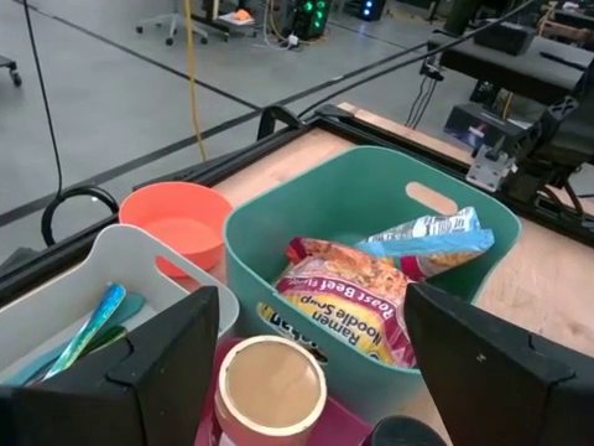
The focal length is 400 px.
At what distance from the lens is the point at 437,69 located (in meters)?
1.083

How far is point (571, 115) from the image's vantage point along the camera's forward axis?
1.855 ft

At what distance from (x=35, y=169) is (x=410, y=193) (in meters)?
1.951

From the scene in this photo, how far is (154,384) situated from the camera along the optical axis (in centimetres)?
6.3

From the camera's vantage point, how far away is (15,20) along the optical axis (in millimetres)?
3265

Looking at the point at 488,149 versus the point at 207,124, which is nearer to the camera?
the point at 488,149

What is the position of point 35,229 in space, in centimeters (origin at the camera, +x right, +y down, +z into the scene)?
(-104.9, 2.7, 153.5)

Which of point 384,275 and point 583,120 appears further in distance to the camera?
point 583,120

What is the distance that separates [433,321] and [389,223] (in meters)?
0.404

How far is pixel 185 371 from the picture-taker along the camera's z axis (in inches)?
3.03

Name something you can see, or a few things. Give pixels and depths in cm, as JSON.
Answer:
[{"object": "tan-lidded jar", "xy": [269, 384], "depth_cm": 21.8}]

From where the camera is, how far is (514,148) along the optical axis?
2.222 ft

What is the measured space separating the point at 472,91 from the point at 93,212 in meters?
3.384

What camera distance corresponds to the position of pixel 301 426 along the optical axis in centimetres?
20.2

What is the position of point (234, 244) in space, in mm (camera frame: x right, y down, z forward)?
(-51, 18, 323)

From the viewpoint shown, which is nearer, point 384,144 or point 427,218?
point 427,218

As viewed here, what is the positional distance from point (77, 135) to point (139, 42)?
1742mm

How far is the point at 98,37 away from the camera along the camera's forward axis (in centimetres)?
339.2
